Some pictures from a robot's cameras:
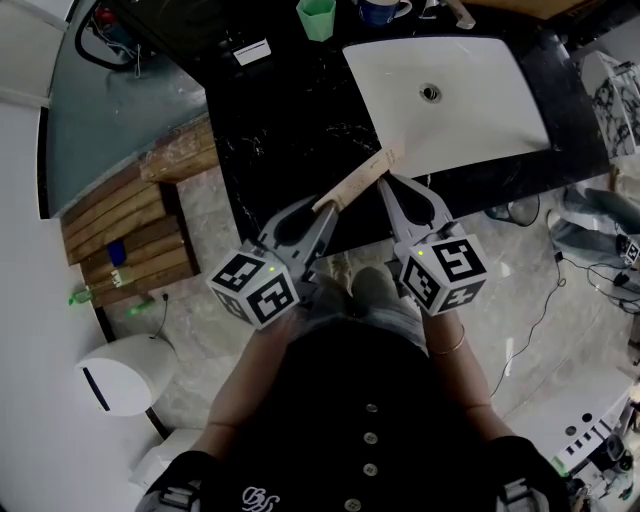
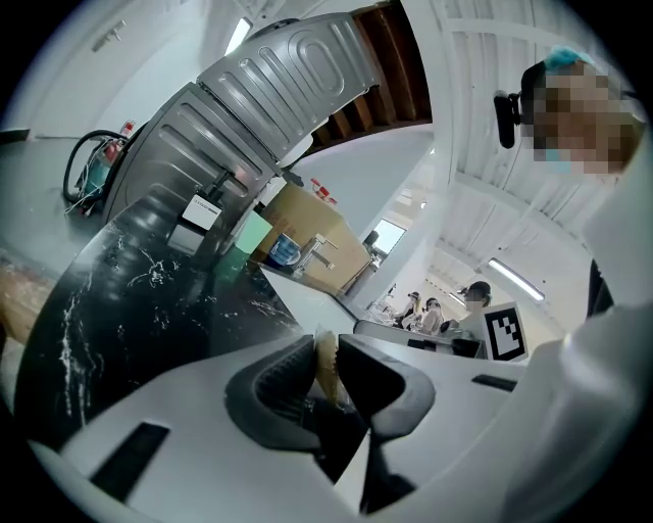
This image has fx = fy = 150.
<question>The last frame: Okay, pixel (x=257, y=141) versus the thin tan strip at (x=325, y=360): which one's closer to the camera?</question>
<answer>the thin tan strip at (x=325, y=360)</answer>
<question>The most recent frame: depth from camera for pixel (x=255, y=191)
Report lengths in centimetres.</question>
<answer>58.5 cm</answer>
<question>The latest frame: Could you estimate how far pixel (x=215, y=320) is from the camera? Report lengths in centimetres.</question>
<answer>12.7 cm</answer>
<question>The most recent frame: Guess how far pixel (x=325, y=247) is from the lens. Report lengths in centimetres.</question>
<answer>66.9 cm</answer>
